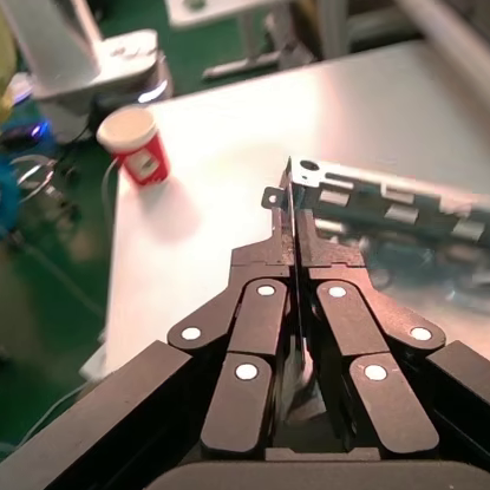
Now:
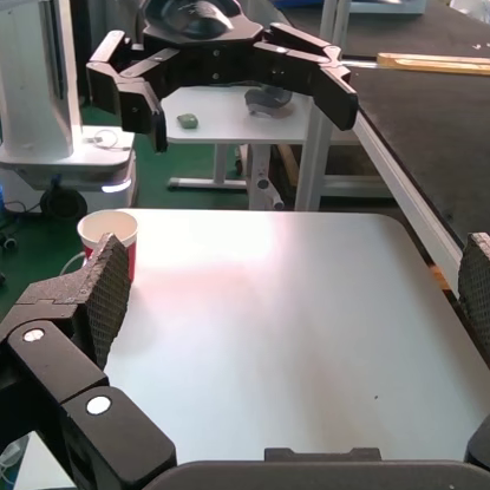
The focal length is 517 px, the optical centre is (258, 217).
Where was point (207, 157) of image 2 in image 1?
[235, 39]
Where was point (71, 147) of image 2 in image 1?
[98, 64]
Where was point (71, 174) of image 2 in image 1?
[106, 91]
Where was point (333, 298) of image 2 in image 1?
[372, 141]
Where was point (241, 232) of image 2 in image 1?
[268, 99]
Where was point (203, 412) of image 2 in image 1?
hidden
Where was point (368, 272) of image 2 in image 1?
[407, 106]
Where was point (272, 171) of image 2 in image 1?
[299, 32]
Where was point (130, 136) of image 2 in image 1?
[152, 37]
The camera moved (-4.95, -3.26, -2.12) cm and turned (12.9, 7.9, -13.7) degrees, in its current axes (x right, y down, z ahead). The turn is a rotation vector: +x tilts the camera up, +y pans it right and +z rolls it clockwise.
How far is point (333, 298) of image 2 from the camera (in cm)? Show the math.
In image 1: (372, 141)
Lens distortion: small
With the camera's turn undone = (372, 141) rotated by (-12.9, -7.9, 13.7) degrees = (300, 278)
Parallax in x = 300 - 333 = -33 px
Pixels from centre = 300 - 258 = 42 px
Depth = (focal length * move right - pixels from centre * move ahead) / parallax = (517 * (-4.95) - 42 * (-2.12)) / (-33) = (-2559.15 - (-89.04)) / (-33) = -2470.11 / (-33) = 74.9 cm
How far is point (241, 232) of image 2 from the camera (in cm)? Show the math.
In image 1: (268, 99)
Lens distortion: small
With the camera's turn undone = (268, 99) rotated by (-12.9, -7.9, 13.7) degrees = (211, 213)
Parallax in x = 211 - 241 = -30 px
Pixels from centre = 211 - 258 = -47 px
Depth = (focal length * move right - pixels from centre * move ahead) / parallax = (517 * (-4.95) - (-47) * (-2.12)) / (-30) = (-2559.15 - 99.64) / (-30) = -2658.79 / (-30) = 88.6 cm
